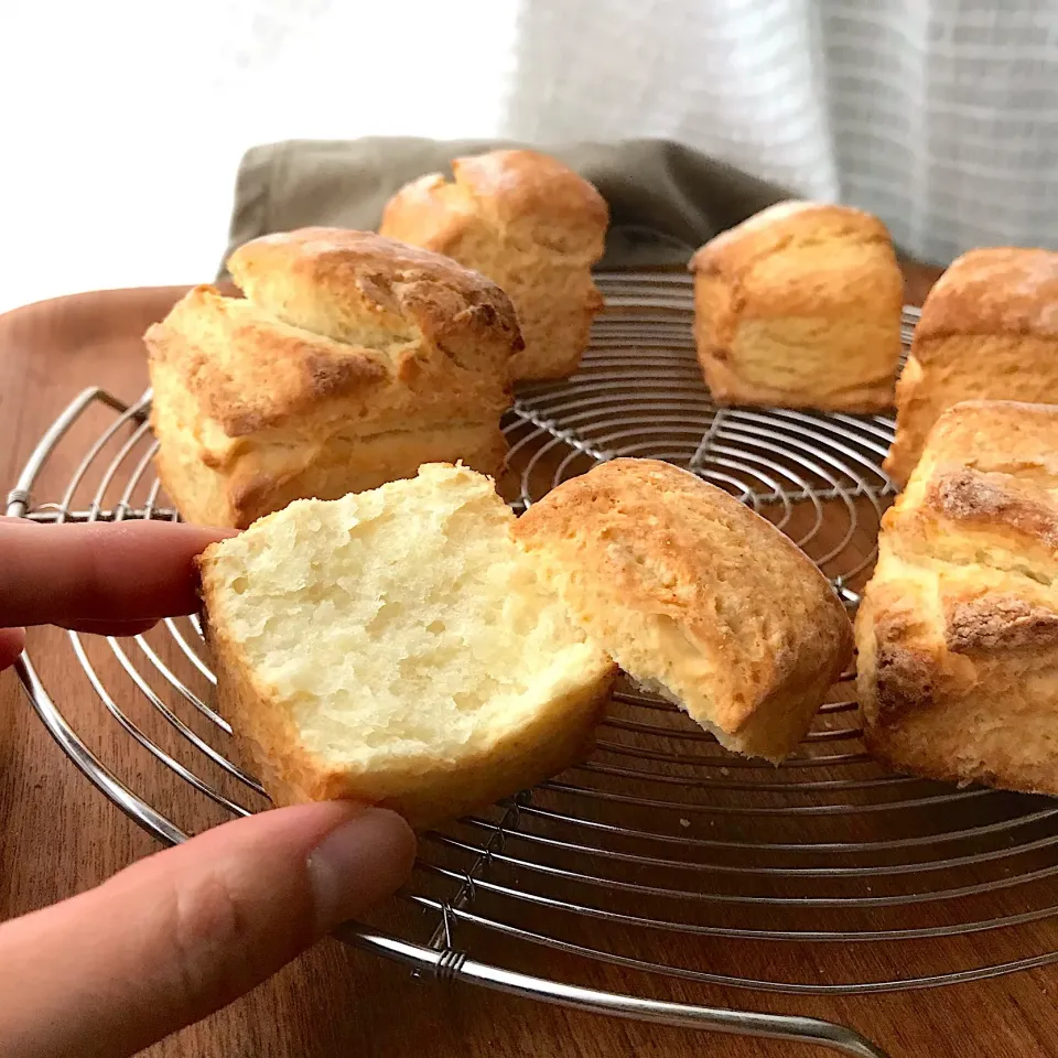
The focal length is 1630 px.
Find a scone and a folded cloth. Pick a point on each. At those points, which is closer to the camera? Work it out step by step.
Scone: at (398, 650), depth ≈ 22.8 cm
Folded cloth: at (622, 172), depth ≈ 42.5 cm
Compare the depths: 22.8 < 42.5
Closer: scone
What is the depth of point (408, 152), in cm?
43.2
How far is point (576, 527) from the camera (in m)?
0.233
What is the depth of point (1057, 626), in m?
0.229
